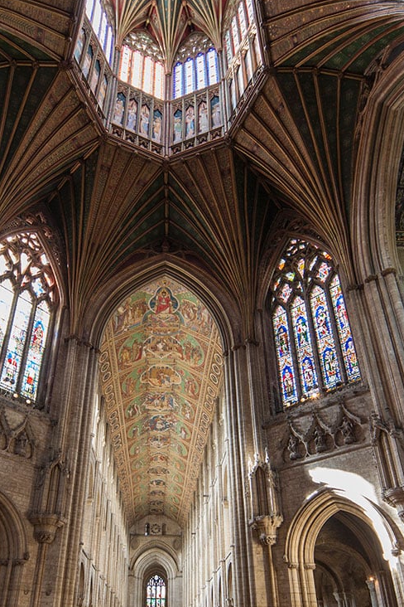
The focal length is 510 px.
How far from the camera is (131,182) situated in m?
21.3

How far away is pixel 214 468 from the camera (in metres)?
28.7

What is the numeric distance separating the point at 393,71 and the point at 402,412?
33.5ft

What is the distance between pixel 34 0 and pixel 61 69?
2.10m

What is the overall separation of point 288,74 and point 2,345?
44.0ft

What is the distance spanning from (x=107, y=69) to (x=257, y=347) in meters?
13.1

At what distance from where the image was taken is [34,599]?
14077 millimetres

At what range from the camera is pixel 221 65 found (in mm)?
23385

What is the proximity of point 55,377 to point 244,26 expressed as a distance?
1560cm

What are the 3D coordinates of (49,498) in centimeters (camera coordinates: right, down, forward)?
(-486, 621, 1550)

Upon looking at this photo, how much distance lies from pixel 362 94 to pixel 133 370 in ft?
60.8

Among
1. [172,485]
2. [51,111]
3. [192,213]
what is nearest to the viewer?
[51,111]

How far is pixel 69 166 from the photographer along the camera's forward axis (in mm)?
19975

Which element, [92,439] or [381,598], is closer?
[381,598]

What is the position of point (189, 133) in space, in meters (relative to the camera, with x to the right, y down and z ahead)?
(-0.59, -7.12, 22.30)

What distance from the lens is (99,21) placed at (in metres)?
21.8

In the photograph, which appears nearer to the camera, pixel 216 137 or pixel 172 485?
pixel 216 137

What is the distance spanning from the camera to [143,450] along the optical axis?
3768 centimetres

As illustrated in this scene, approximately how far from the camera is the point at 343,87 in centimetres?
1810

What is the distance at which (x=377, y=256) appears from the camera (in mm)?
16969

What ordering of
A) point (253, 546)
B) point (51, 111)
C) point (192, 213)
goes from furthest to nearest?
1. point (192, 213)
2. point (51, 111)
3. point (253, 546)

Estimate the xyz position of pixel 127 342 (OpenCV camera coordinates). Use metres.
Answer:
(-4.13, 2.19, 27.65)
